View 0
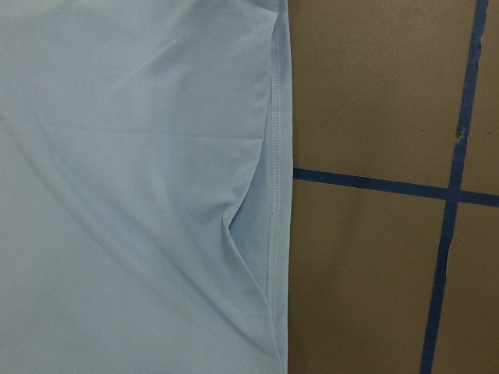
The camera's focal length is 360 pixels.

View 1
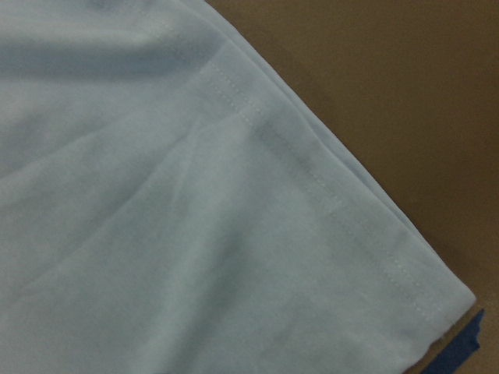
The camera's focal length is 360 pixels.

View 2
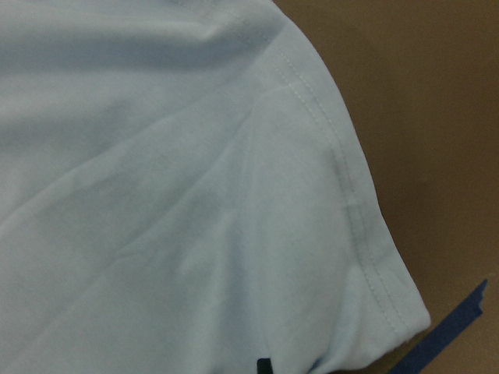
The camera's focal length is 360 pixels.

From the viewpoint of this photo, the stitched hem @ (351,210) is 183 millimetres away.
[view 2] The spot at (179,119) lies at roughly 188 millimetres from the camera.
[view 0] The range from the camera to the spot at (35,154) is 356 millimetres.
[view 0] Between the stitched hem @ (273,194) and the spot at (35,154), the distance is 239 millimetres.
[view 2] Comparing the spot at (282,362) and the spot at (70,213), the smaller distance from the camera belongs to the spot at (282,362).
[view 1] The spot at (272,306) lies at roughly 155 millimetres from the camera.
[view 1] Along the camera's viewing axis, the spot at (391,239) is 156 millimetres out.
